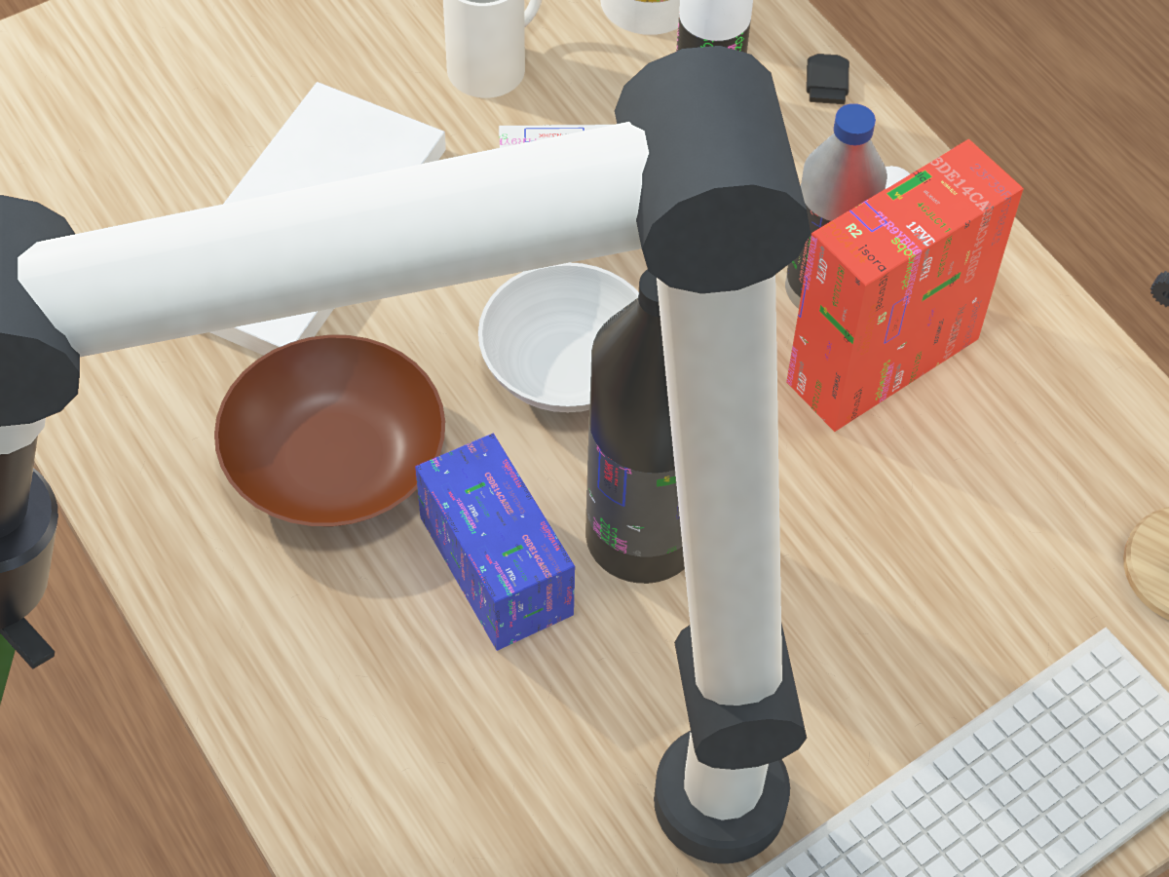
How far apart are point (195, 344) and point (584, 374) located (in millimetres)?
315

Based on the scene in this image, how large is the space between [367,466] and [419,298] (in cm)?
16.9

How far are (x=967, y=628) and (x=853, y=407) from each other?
0.199m

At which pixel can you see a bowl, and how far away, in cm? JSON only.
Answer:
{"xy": [328, 430], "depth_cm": 162.1}

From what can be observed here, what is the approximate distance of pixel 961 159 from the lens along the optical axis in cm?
154.0

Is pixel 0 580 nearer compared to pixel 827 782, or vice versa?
pixel 0 580

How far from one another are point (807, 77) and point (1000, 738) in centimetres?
64.9

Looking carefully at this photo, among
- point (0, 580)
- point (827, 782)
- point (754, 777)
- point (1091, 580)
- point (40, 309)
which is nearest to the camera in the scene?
point (40, 309)

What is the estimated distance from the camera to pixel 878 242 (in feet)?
4.905

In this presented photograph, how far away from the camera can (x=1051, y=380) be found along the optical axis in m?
1.664

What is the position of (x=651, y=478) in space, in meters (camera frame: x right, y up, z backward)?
(0.046, -0.028, -1.431)

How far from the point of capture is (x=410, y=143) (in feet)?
5.768

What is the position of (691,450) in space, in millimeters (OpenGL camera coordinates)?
(53, -6, -1031)

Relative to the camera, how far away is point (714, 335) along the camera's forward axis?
0.936 metres

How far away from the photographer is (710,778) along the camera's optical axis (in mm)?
1364

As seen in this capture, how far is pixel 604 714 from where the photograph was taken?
149.4 cm

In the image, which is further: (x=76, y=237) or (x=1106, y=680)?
(x=1106, y=680)

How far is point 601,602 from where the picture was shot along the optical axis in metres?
1.545
